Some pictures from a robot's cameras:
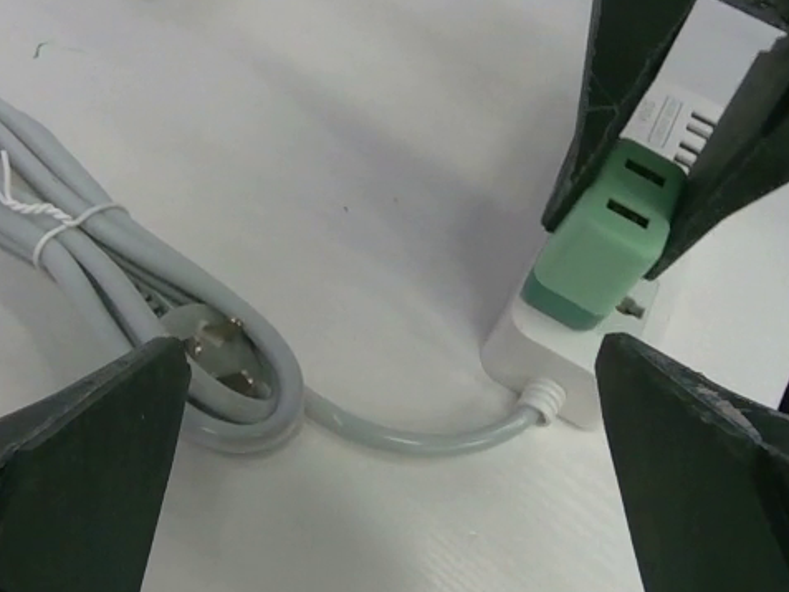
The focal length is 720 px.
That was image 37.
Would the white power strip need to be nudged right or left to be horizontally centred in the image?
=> left
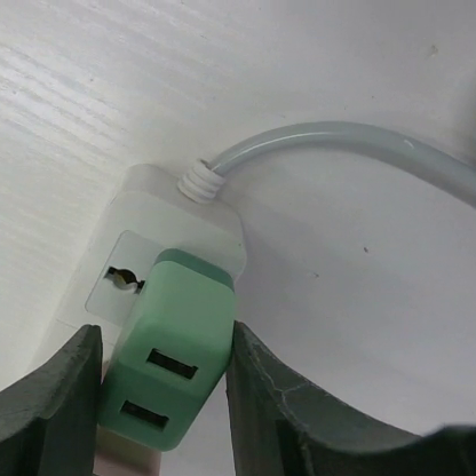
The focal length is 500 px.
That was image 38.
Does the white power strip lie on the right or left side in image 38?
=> left
